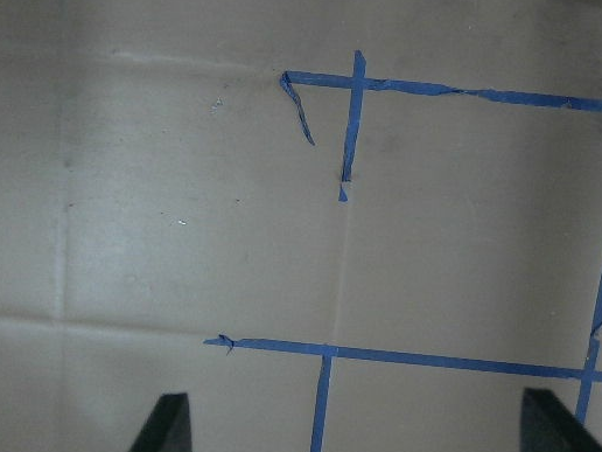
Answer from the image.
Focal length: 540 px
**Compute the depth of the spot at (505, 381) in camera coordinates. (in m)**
0.500 m.

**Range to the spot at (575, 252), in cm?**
47.6 cm.

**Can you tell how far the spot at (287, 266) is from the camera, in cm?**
48.8 cm.

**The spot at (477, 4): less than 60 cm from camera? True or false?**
True.

